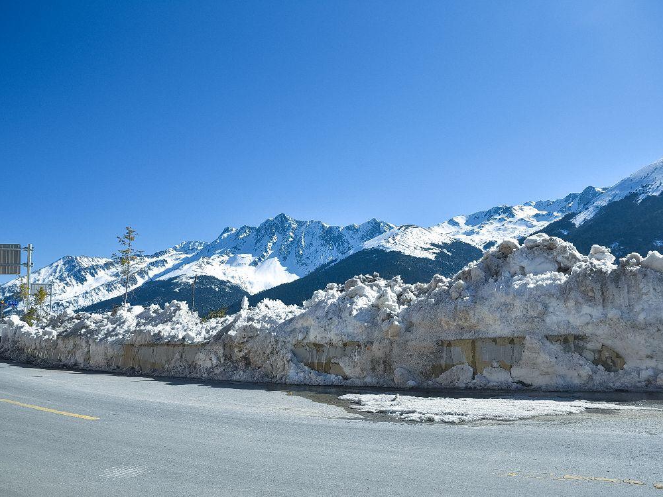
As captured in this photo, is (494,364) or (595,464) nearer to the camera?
(595,464)

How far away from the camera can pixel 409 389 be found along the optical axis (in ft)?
35.6

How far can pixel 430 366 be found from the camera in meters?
11.1

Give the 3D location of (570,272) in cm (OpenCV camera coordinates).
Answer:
(575, 59, 1030)

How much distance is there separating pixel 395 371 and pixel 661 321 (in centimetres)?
594

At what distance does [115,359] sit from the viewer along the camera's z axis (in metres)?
18.1

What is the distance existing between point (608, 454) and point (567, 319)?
209 inches

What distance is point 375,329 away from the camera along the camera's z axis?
473 inches

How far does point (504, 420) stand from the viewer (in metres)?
6.75

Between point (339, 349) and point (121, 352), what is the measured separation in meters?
10.4

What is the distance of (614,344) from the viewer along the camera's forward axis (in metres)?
9.02

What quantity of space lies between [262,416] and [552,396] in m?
5.68

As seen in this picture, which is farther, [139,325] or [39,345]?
[39,345]

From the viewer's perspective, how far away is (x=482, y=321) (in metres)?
10.6

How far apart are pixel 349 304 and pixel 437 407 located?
5331mm

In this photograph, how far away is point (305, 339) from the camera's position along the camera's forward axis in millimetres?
13080

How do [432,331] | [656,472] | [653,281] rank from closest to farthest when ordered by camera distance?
[656,472] < [653,281] < [432,331]

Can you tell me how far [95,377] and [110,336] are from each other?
10.9 feet

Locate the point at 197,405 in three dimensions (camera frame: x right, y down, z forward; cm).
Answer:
(-281, 330, 913)

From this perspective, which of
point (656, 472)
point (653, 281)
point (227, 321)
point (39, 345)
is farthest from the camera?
point (39, 345)

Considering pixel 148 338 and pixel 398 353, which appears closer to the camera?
pixel 398 353

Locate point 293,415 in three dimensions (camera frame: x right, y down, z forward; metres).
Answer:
(-0.70, 3.07, 7.98)

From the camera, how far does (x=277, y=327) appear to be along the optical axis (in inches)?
547
